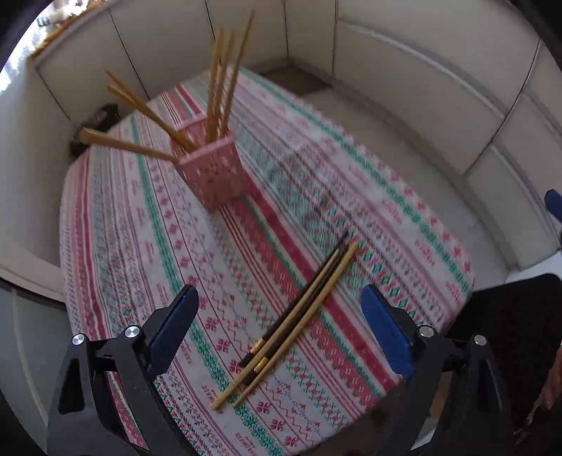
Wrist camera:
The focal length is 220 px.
Prompt: The pink perforated holder at pixel (214,172) further away than the patterned tablecloth at pixel (386,196)? (yes/no)
Response: No

Prompt: How far back from the lens is the spot at (211,114)? Answer in cm. Leave out the unit.
Response: 21.4

Prompt: Tell me the distance between the pink perforated holder at pixel (214,172) and the patterned tablecloth at pixel (386,196). Answer in cm. Leave out the unit.
Response: 21.5

Prompt: From where this photo was taken, how far away is the spot at (163,253)? Answer in cm. Leave out the unit.
Response: 25.2

